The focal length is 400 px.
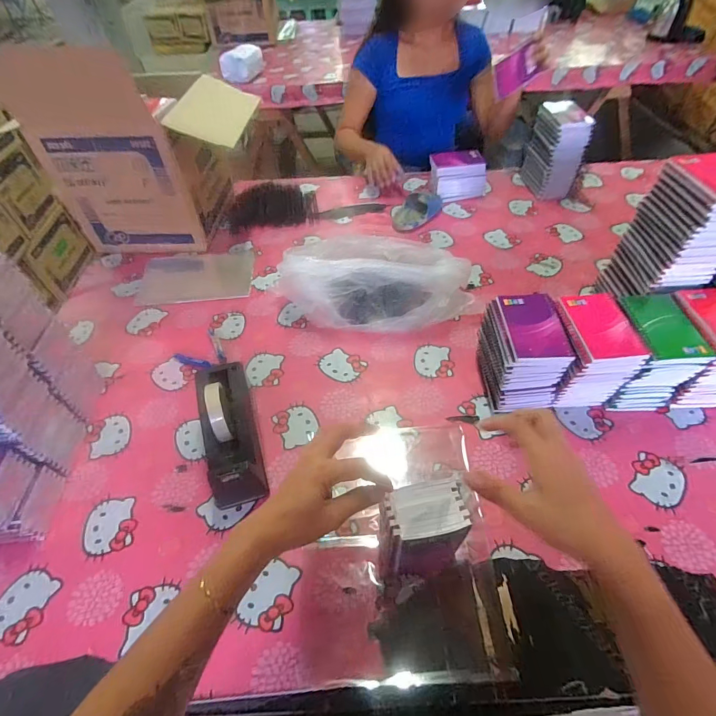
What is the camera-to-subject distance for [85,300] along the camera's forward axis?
895mm

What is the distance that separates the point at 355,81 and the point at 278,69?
107.7 centimetres

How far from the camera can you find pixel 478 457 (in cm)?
63.2

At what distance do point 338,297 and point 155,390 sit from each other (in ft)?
1.26

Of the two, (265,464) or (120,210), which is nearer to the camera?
(265,464)

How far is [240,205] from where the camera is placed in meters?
1.12

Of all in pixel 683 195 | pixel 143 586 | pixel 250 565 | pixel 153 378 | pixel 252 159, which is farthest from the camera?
pixel 252 159

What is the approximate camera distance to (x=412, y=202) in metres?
1.08

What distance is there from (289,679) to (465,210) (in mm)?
1070

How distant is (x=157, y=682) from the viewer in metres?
0.30

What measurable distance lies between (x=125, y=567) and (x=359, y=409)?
406 millimetres

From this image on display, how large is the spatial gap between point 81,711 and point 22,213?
235.7cm

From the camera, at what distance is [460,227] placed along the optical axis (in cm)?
104.7

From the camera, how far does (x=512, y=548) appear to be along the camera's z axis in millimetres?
542

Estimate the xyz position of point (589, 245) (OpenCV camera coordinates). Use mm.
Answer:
(563, -273, 971)

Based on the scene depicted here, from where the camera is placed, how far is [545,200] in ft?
3.60

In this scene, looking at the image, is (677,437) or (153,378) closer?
(677,437)

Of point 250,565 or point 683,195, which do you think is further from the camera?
point 683,195

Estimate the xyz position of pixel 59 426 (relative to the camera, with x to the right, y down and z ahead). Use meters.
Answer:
(-0.472, 0.109, 0.633)

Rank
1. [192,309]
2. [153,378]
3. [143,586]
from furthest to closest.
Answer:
[192,309] → [153,378] → [143,586]

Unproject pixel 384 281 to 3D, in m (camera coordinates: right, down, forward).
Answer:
(0.051, -0.148, 0.770)

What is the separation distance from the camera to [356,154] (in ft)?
3.91

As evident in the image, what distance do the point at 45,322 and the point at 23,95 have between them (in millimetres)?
486
